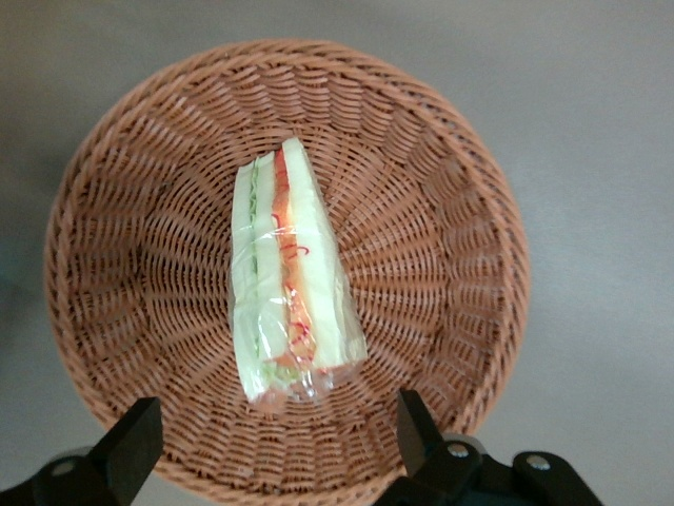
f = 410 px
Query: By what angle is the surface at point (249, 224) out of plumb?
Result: 39 deg.
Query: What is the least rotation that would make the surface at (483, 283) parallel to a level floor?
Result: 66 deg.
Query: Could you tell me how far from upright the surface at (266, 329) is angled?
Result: 66 deg.
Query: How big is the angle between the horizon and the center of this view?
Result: 82 deg.
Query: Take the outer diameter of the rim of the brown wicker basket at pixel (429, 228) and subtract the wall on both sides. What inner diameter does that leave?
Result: 272 millimetres.
